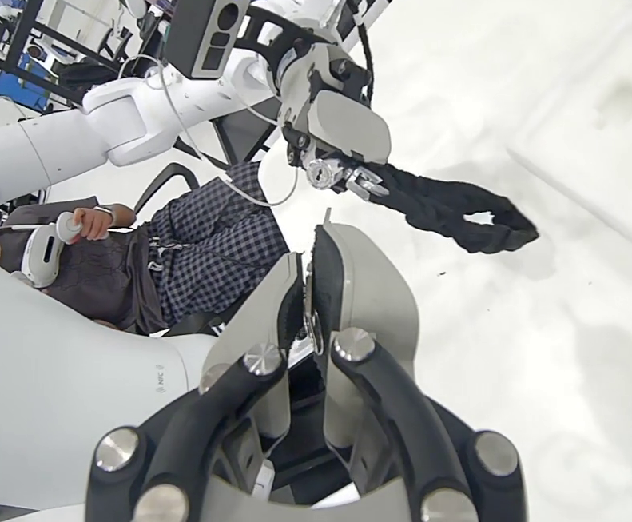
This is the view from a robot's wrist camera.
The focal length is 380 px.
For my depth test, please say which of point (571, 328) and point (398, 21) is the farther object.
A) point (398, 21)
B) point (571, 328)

A)

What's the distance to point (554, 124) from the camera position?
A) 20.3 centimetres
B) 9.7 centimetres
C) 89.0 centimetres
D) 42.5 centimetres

D)

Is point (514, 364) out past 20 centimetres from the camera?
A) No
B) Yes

B)

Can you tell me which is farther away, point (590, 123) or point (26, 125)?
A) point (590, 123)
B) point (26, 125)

B)

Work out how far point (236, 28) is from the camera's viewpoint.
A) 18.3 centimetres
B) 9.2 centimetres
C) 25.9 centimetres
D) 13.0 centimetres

C)

